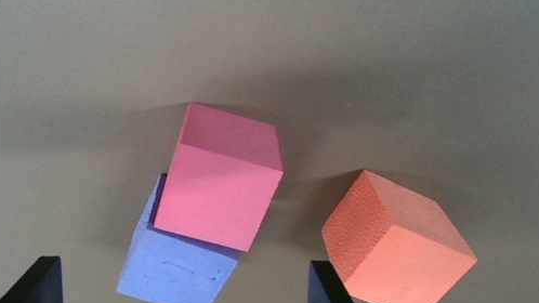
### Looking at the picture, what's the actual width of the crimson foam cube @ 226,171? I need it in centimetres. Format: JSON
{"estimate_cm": 5.9}

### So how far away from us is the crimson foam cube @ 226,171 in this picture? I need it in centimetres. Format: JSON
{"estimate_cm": 23.1}

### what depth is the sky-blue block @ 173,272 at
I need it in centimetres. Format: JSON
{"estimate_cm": 26.4}

